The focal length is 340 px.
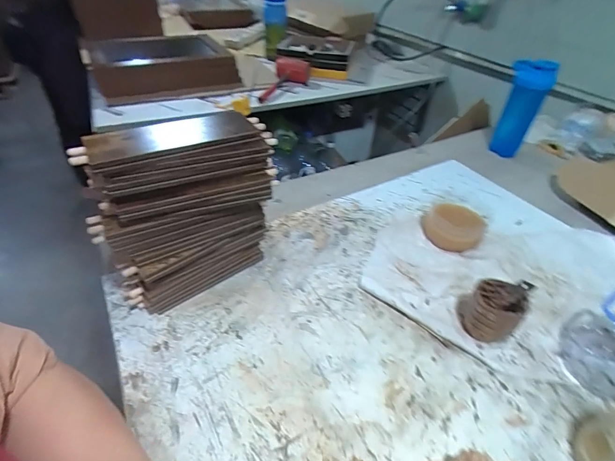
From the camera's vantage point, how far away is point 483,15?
3.843 feet

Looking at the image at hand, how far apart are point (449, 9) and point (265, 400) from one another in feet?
4.669

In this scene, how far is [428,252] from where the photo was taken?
608 mm

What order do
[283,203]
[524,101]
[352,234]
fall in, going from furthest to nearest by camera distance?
1. [524,101]
2. [283,203]
3. [352,234]

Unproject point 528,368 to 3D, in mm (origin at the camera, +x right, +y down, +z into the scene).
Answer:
(299, 187, 459)

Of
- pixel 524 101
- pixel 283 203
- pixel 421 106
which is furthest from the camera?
pixel 421 106

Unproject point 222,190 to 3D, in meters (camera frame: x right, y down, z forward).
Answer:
(-0.108, -0.051, 0.430)

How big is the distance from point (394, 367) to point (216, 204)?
32.0cm

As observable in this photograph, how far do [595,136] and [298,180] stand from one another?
788mm

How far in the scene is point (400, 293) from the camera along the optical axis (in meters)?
0.537

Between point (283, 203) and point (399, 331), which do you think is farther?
point (283, 203)

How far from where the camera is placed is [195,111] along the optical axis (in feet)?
4.418

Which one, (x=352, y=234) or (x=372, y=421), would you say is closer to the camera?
(x=372, y=421)

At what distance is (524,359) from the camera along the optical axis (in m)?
0.468

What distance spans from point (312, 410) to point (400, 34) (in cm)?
187.9

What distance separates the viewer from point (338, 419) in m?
0.401

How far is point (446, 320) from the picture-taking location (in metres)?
0.508

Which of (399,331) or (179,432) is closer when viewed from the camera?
(179,432)

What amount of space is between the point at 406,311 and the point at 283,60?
1.330 m

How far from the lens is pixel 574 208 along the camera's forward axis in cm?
71.6

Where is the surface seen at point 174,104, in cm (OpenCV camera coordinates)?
(-51.9, -49.5, 132.6)

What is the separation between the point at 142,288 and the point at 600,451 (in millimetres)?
575

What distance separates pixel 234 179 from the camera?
0.426 meters
